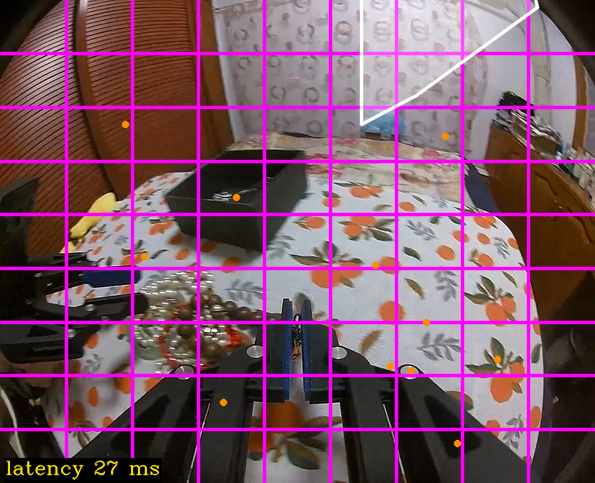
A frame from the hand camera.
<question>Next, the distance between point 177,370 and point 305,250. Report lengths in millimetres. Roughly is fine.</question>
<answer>Close to 169 millimeters.</answer>
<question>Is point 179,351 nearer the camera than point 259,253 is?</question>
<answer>yes</answer>
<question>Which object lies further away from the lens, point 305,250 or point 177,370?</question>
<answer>Point 305,250 is farther.</answer>
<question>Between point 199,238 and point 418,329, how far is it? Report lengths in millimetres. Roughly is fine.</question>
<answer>Around 242 millimeters, point to point.</answer>
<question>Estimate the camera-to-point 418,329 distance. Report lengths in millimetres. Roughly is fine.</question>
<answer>It's 147 millimeters away.</answer>
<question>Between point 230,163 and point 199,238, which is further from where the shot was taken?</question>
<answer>I'd go with point 230,163.</answer>
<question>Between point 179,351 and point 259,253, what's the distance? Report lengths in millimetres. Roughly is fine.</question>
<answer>Looks like 119 millimeters.</answer>
